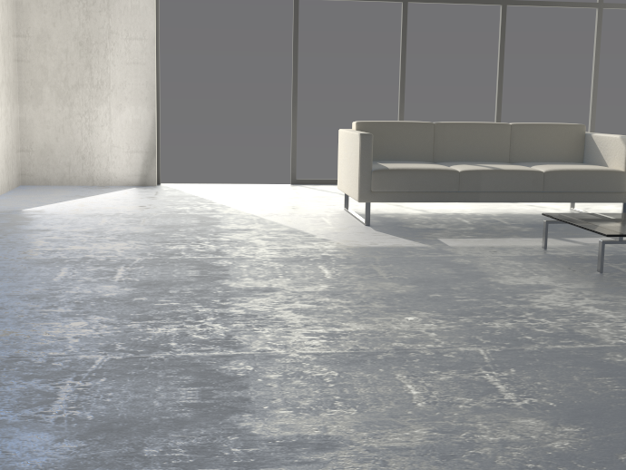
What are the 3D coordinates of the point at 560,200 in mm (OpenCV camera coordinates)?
(1622, -230, 5319)

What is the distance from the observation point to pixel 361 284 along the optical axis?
3518 mm

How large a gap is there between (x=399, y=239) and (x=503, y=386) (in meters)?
2.45

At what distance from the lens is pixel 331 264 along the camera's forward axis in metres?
3.93

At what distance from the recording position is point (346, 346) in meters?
2.63

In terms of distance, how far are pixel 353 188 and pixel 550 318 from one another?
95.2 inches

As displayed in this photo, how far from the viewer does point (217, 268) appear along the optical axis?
3792 mm

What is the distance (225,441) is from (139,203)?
4370 millimetres

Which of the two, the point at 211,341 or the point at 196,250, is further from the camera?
the point at 196,250

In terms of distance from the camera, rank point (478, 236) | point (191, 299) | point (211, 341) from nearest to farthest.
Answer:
point (211, 341), point (191, 299), point (478, 236)

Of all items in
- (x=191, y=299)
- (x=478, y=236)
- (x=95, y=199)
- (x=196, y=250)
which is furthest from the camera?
(x=95, y=199)

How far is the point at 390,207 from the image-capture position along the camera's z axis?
6.12 metres

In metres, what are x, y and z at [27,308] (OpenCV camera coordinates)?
(-1.07, 0.27, 3.01)

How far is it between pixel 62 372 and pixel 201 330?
57cm

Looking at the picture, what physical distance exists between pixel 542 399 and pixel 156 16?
19.2ft

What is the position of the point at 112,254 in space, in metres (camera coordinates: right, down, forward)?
(-1.02, 0.10, 4.07)

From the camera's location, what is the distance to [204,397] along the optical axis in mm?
2149

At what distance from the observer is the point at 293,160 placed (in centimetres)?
759

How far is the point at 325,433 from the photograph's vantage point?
6.37 ft

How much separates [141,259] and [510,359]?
2.07 meters

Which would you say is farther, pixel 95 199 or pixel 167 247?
pixel 95 199

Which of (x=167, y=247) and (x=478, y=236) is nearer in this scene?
(x=167, y=247)

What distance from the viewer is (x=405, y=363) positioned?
8.11 ft
